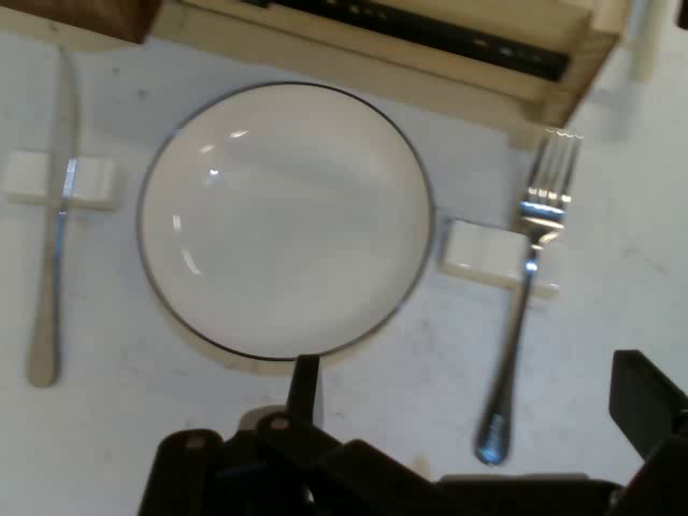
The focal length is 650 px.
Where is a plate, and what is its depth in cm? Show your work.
Pixel: (285, 220)
Endpoints: (140, 244), (430, 196)
Apparent span = √((430 − 140)² + (244 − 196)²) = 294 px
Real span ≈ 18.4 cm
Depth = focal length × real span / apparent span = 650 × 18.4 / 294 = 40.7 cm
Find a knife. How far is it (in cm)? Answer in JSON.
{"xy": [54, 226], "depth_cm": 43.6}
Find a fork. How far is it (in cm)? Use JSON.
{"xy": [526, 291], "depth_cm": 40.7}
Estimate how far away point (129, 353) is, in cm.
41.1
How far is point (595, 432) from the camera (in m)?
0.388
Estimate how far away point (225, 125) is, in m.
0.427
